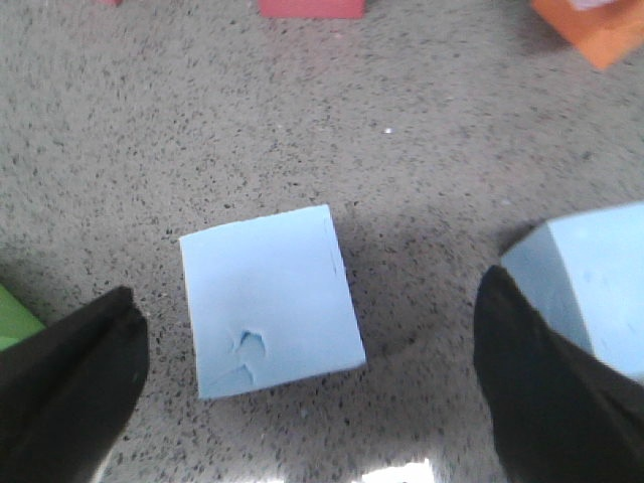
Pixel 90,451 or pixel 398,30: which one is farther away from the camera? Pixel 398,30
Which of these two is further from the camera: pixel 465,207, pixel 306,459? Pixel 465,207
How far is pixel 207,101 from me, looking through this camera? (Unit: inches) 10.9 inches
